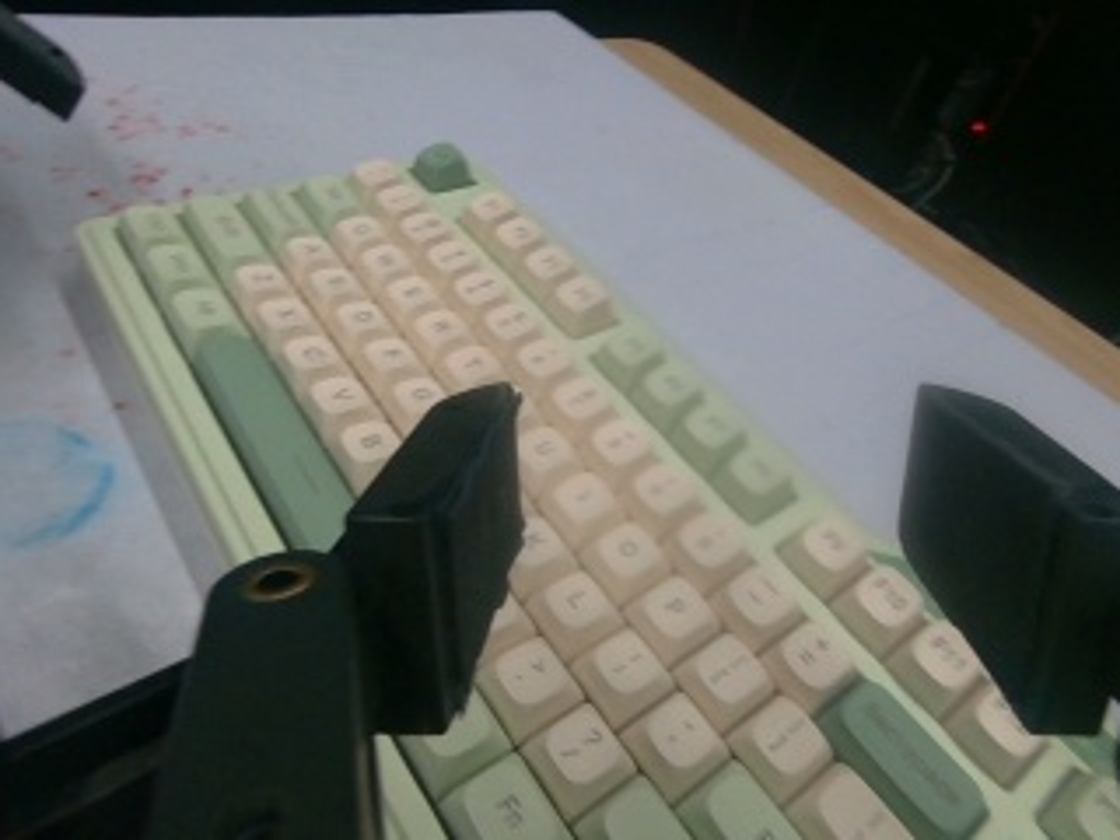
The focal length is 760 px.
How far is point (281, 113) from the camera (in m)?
0.355
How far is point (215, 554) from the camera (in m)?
0.194
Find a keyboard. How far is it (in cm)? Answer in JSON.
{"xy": [733, 691], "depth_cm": 16.7}
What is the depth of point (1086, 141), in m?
1.493
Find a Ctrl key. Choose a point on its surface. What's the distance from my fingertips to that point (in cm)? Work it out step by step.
Where the fingertips would meet: at (706, 445), depth ≈ 11.0 cm
Ctrl key: at (498, 806), depth ≈ 14.2 cm
Forward = object depth − fingertip depth = 14.2 − 11.0 = 3.2 cm
Right of the fingertips ≈ -3.7 cm
Down from the fingertips ≈ 6.9 cm
Straight-line distance = √(forward² + right² + down²) = √(3.2² + (-3.7)² + 6.9²) = 8.5 cm
